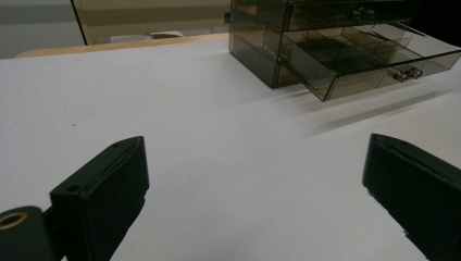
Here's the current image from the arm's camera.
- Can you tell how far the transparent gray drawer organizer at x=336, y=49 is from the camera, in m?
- 0.312 metres
